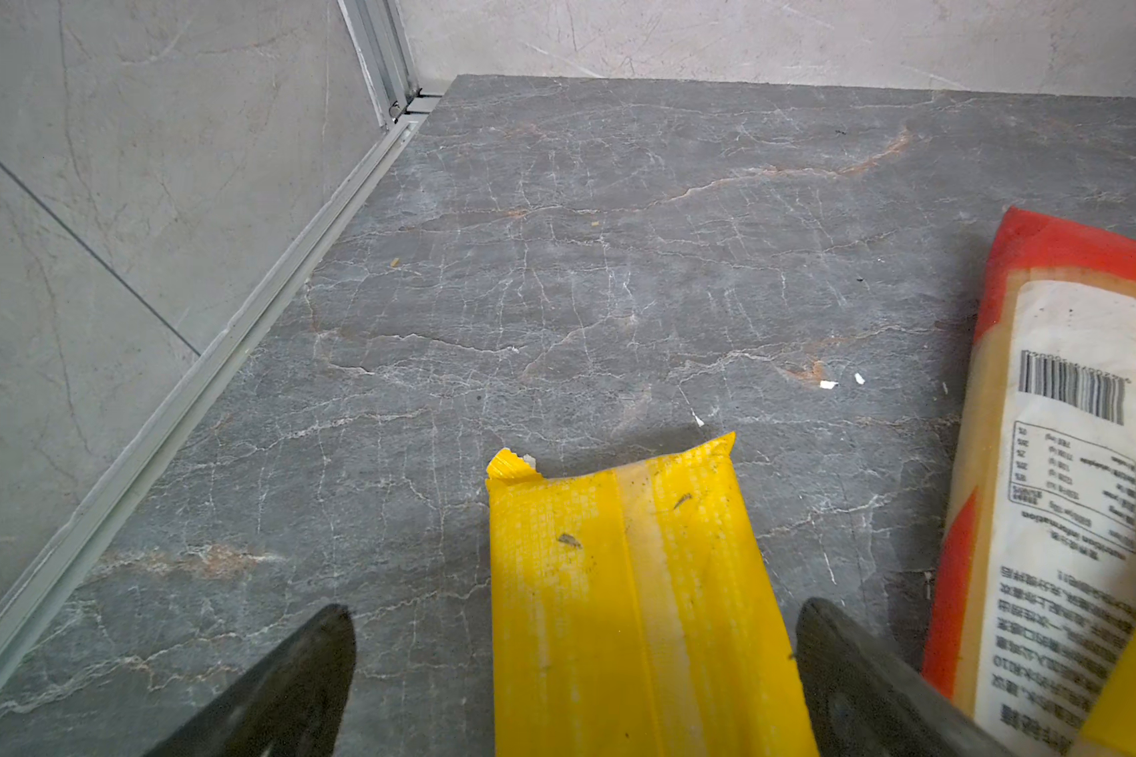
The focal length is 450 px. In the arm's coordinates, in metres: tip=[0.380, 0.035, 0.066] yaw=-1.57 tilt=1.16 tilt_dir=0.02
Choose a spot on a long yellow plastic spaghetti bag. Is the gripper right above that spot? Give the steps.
Long yellow plastic spaghetti bag: at (636, 625)
Where the gripper would land: (579, 664)
Offset right in the image ~ 0.015 m
Offset up in the image ~ 0.008 m
Image right, in the arm's axes = (cos(yaw), sin(yaw)) = (cos(-1.57), sin(-1.57)) = (0.001, -1.000)
Image up, in the arm's axes = (-sin(yaw), cos(yaw)) = (1.000, 0.001)
Move = offset right * image right + offset up * image up = 0.015 * (0.001, -1.000) + 0.008 * (1.000, 0.001) = (0.008, -0.015) m
Goal = tip + move = (0.380, 0.035) + (0.008, -0.015) = (0.388, 0.020) m
Distance to move = sqrt(0.008**2 + (-0.015)**2) = 0.017 m
Lined up (within 0.02 m)? 0.017 < 0.02, so yes
